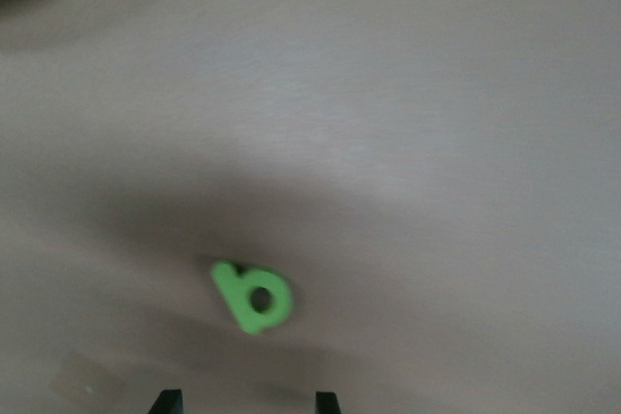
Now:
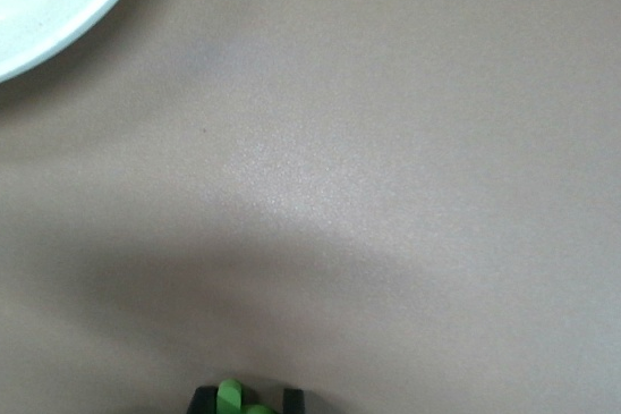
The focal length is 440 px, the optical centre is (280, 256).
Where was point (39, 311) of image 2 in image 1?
[70, 186]
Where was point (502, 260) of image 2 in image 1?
[484, 131]
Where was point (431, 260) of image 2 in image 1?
[418, 132]
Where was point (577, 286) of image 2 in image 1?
[553, 154]
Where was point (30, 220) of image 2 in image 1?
[55, 103]
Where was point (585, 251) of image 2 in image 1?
[562, 121]
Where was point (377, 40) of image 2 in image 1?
out of view
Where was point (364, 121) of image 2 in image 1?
out of view
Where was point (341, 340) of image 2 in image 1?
[337, 207]
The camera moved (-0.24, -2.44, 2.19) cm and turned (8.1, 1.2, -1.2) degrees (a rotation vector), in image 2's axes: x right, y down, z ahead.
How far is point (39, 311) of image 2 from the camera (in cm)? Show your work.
In image 1: (70, 186)
Lens distortion: small
With the camera's turn undone = (70, 186) rotated by (-8.1, -1.2, 1.2) degrees = (62, 244)
Disparity in y = 244 − 311 = -67 px
Pixels from centre = 244 − 256 = -12 px
Depth = (focal length × move down − pixels from centre × move ahead) ÷ disparity = (440 × (-2.44) − (-12) × 2.19) ÷ (-67) = (-1073.6 − (-26.28)) ÷ (-67) = -1047.32 ÷ (-67) = 15.6 cm
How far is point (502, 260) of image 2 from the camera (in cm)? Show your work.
In image 1: (484, 131)
Lens distortion: small
With the camera's turn undone = (484, 131) rotated by (-8.1, -1.2, 1.2) degrees = (469, 201)
Disparity in y = 201 − 260 = -59 px
Pixels from centre = 201 − 256 = -55 px
Depth = (focal length × move down − pixels from centre × move ahead) ÷ disparity = (440 × (-2.44) − (-55) × 2.19) ÷ (-59) = (-1073.6 − (-120.45)) ÷ (-59) = -953.15 ÷ (-59) = 16.2 cm
